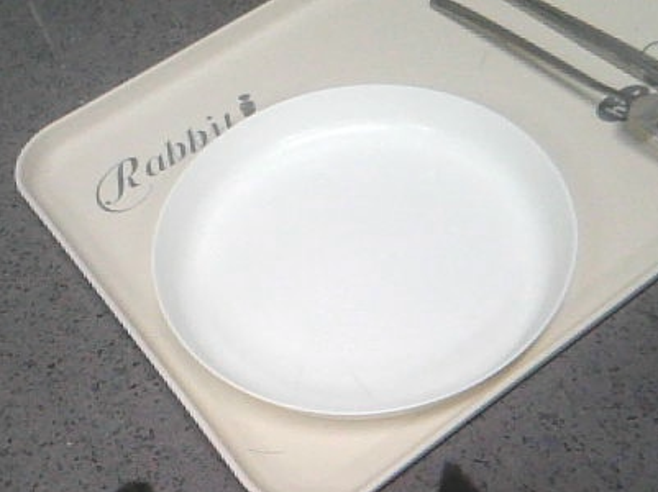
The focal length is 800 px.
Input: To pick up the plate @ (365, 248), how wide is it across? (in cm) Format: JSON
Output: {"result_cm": 18.1}
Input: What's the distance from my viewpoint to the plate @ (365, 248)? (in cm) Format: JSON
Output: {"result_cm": 36.4}
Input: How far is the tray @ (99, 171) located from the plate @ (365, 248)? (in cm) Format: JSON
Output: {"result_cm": 15.1}
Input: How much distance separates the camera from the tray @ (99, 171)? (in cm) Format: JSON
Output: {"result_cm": 41.6}
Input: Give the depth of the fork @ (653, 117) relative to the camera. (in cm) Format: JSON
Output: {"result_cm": 37.6}
